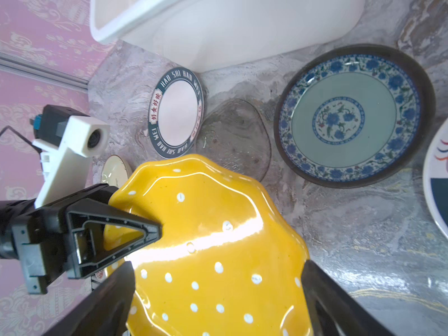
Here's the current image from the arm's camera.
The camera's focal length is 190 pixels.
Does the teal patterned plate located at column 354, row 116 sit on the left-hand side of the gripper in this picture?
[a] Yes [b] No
b
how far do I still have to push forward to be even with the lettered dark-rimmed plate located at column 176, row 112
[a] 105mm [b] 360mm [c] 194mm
b
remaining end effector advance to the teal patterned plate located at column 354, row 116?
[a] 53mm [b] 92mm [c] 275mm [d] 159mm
d
